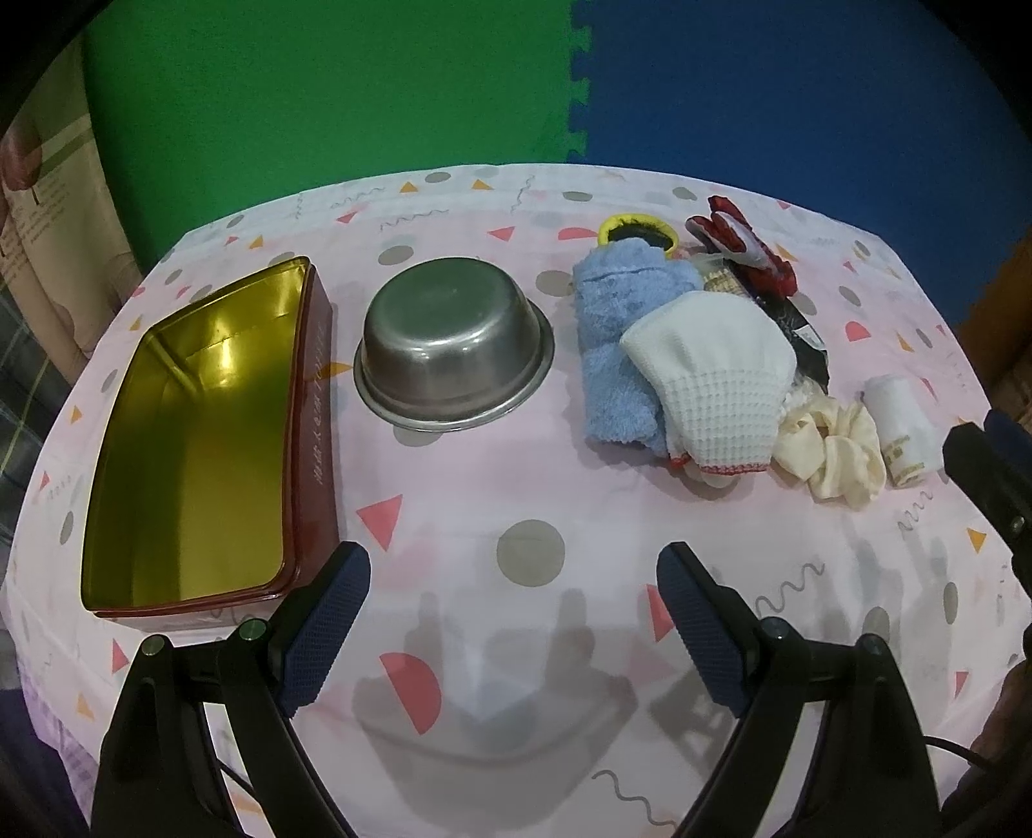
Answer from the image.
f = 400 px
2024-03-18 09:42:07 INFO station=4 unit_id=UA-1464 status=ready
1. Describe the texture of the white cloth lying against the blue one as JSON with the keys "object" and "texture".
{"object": "white cloth", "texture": "waffle weave"}
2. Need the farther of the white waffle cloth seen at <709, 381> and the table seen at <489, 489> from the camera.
The table.
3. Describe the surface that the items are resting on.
table with a pale patterned cover
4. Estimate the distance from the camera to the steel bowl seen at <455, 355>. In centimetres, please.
Around 20 cm.
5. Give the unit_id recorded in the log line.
UA-1464
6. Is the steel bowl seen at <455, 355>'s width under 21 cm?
Yes.
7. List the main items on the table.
rectangular tin, metal bowl, blue cloth, white cloth, cream scrunchie
